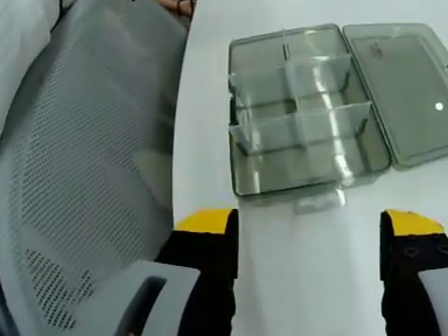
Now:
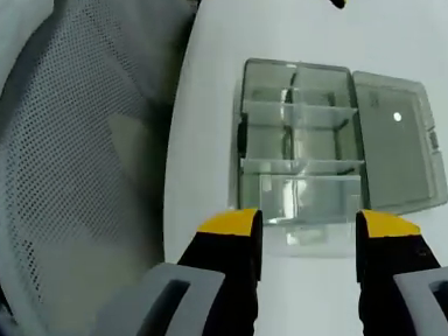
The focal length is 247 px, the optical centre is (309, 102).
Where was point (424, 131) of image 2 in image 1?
[442, 67]
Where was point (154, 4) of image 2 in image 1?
[144, 24]
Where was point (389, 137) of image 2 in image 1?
[402, 81]
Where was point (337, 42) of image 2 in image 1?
[329, 14]
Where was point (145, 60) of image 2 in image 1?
[143, 73]
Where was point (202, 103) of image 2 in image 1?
[201, 99]
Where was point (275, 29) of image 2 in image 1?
[264, 19]
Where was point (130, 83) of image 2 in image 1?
[131, 95]
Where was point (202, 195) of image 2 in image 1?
[208, 187]
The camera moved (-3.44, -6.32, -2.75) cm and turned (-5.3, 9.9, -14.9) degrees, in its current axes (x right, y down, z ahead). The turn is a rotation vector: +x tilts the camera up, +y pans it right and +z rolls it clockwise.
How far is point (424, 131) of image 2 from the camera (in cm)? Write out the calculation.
In image 1: (442, 67)
Lens distortion: too large to triangulate
Depth by eye: about 28.9 cm
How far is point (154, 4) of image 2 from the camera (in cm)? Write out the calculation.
In image 1: (144, 24)
Lens distortion: too large to triangulate
Depth by eye: about 23.6 cm
